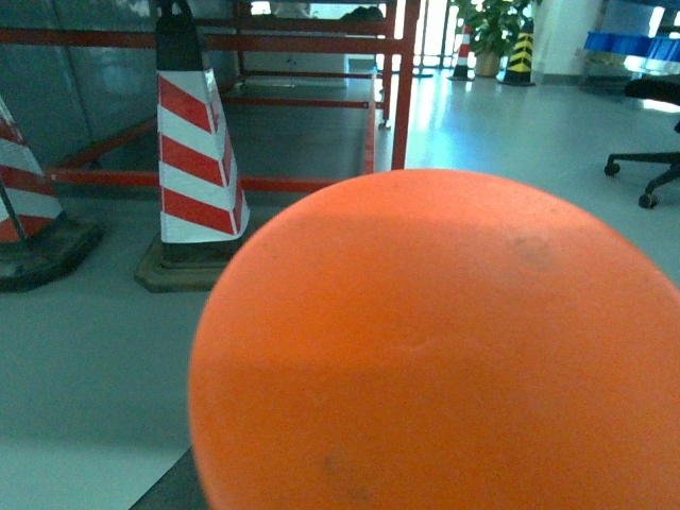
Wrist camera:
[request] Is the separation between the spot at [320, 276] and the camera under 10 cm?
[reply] Yep.
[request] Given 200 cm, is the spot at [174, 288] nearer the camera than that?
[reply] Yep.
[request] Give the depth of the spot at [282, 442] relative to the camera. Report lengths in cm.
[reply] 6.3 cm.
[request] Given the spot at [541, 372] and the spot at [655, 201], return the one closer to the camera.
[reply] The spot at [541, 372].
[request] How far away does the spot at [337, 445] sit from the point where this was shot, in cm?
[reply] 6.1 cm.
